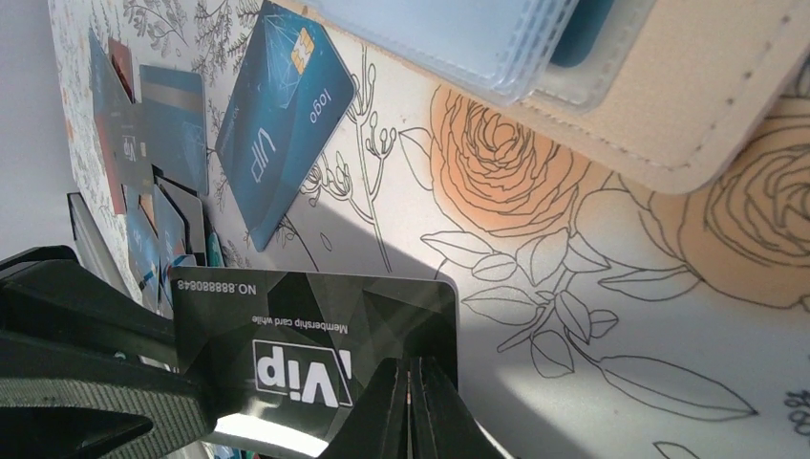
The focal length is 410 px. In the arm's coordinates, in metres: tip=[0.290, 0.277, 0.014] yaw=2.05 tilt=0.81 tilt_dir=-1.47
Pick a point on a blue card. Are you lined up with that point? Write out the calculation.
Blue card: pixel (293, 88)
Spot straight below the gripper: (433, 369)
Offset right in the image ≈ -0.054 m
Offset up in the image ≈ 0.072 m
Image right, in the arm's axes = (cos(yaw), sin(yaw)) = (cos(2.05), sin(2.05)) = (-0.461, 0.887)
Image up, in the arm's axes = (-sin(yaw), cos(yaw)) = (-0.887, -0.461)
Move = offset right × image right + offset up × image up = -0.054 × (-0.461, 0.887) + 0.072 × (-0.887, -0.461) = (-0.039, -0.081) m
Target = tip + move = (0.290, 0.277) + (-0.039, -0.081) = (0.251, 0.196) m
Length of the move = √((-0.039)² + (-0.081)²) = 0.090 m
Lined up (within 0.02 m)? 0.090 ≥ 0.02, so no
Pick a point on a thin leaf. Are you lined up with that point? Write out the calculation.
Thin leaf: pixel (673, 389)
Spot straight below the gripper: (433, 369)
Offset right in the image ≈ 0.049 m
Offset up in the image ≈ 0.015 m (as if seen from straight overhead; perspective puts the point's pixel below the landing spot)
Image right, in the arm's axes = (cos(yaw), sin(yaw)) = (cos(2.05), sin(2.05)) = (-0.461, 0.887)
Image up, in the arm's axes = (-sin(yaw), cos(yaw)) = (-0.887, -0.461)
Move = offset right × image right + offset up × image up = 0.049 × (-0.461, 0.887) + 0.015 × (-0.887, -0.461) = (-0.036, 0.037) m
Target = tip + move = (0.290, 0.277) + (-0.036, 0.037) = (0.254, 0.314) m
Length of the move = √((-0.036)² + 0.037²) = 0.052 m
Lined up (within 0.02 m)? 0.052 ≥ 0.02, so no
